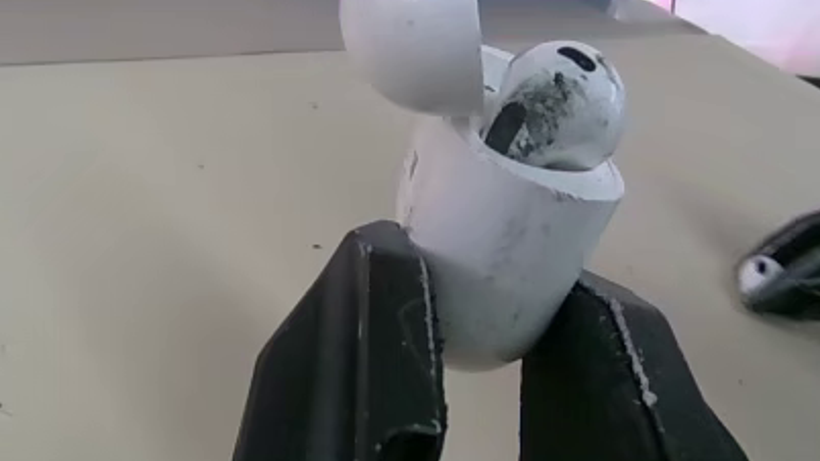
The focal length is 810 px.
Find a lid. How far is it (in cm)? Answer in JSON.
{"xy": [411, 21], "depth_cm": 7.0}
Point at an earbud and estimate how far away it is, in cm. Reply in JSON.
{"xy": [555, 115], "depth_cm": 7.6}
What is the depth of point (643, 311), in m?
0.077
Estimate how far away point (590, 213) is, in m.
0.076
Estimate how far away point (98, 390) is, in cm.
17.0
